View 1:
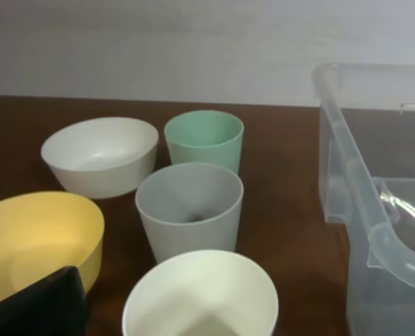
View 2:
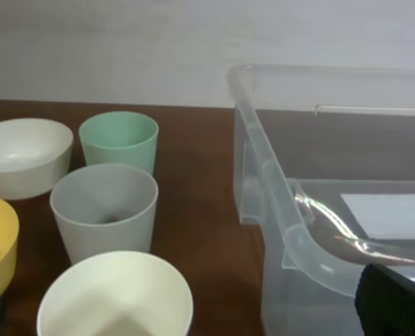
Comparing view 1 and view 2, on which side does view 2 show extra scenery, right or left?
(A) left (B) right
(B) right
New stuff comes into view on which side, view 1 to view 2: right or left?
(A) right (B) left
(A) right
